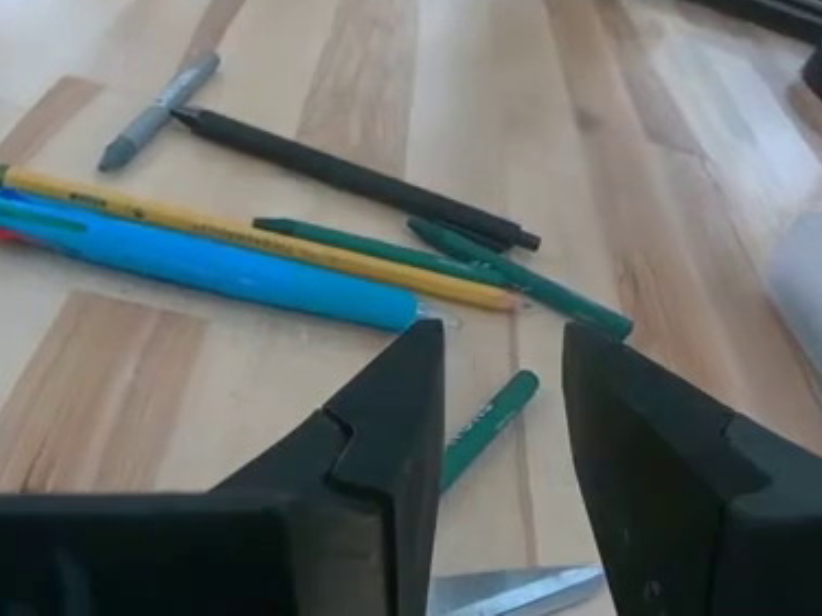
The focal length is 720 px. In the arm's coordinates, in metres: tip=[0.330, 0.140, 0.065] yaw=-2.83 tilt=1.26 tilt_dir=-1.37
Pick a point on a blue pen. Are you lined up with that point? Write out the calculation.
Blue pen: pixel (174, 255)
Spot straight below the gripper: (359, 587)
Offset right in the image ≈ -0.065 m
Offset up in the image ≈ 0.079 m
Image right, in the arm's axes = (cos(yaw), sin(yaw)) = (cos(-2.83), sin(-2.83)) = (-0.952, -0.307)
Image up, in the arm's axes = (-sin(yaw), cos(yaw)) = (0.307, -0.952)
Move = offset right × image right + offset up × image up = -0.065 × (-0.952, -0.307) + 0.079 × (0.307, -0.952) = (0.086, -0.055) m
Goal = tip + move = (0.330, 0.140) + (0.086, -0.055) = (0.416, 0.085) m
Length of the move = √(0.086² + (-0.055)²) = 0.102 m
Lined up (within 0.02 m)? 0.102 ≥ 0.02, so no
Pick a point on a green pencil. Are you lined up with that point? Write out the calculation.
Green pencil: pixel (487, 428)
Spot straight below the gripper: (359, 587)
Offset right in the image ≈ 0.031 m
Offset up in the image ≈ 0.046 m
Image right, in the arm's axes = (cos(yaw), sin(yaw)) = (cos(-2.83), sin(-2.83)) = (-0.952, -0.307)
Image up, in the arm's axes = (-sin(yaw), cos(yaw)) = (0.307, -0.952)
Move = offset right × image right + offset up × image up = 0.031 × (-0.952, -0.307) + 0.046 × (0.307, -0.952) = (-0.015, -0.053) m
Goal = tip + move = (0.330, 0.140) + (-0.015, -0.053) = (0.315, 0.087) m
Length of the move = √((-0.015)² + (-0.053)²) = 0.055 m
Lined up (within 0.02 m)? 0.055 ≥ 0.02, so no
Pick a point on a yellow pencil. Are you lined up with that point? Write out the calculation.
Yellow pencil: pixel (209, 222)
Spot straight below the gripper: (359, 587)
Offset right in the image ≈ -0.059 m
Offset up in the image ≈ 0.100 m
Image right, in the arm's axes = (cos(yaw), sin(yaw)) = (cos(-2.83), sin(-2.83)) = (-0.952, -0.307)
Image up, in the arm's axes = (-sin(yaw), cos(yaw)) = (0.307, -0.952)
Move = offset right × image right + offset up × image up = -0.059 × (-0.952, -0.307) + 0.100 × (0.307, -0.952) = (0.087, -0.077) m
Goal = tip + move = (0.330, 0.140) + (0.087, -0.077) = (0.417, 0.063) m
Length of the move = √(0.087² + (-0.077)²) = 0.116 m
Lined up (within 0.02 m)? 0.116 ≥ 0.02, so no
